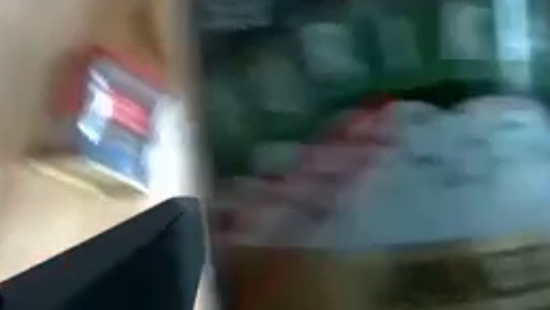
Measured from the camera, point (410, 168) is 7.2 cm away.
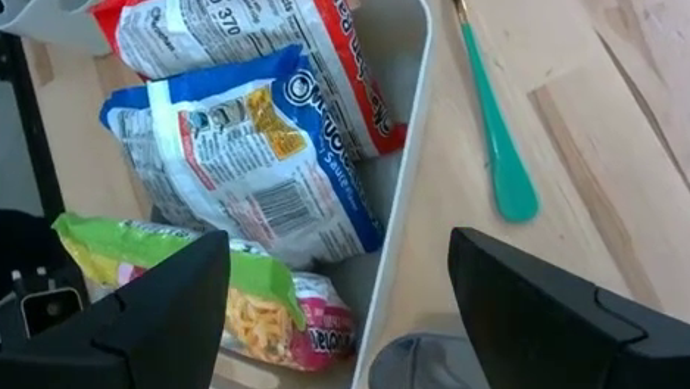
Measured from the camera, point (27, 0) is 31.4 cm away.
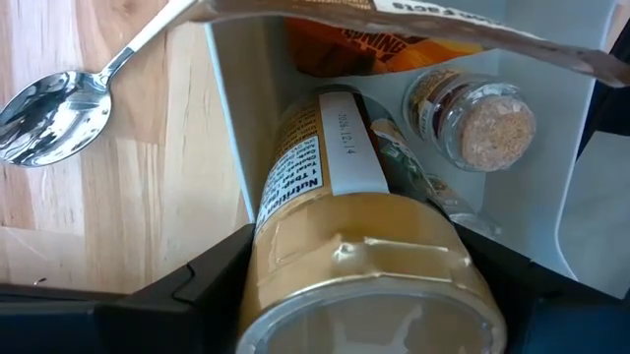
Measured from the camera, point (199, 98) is 16.4 cm away.
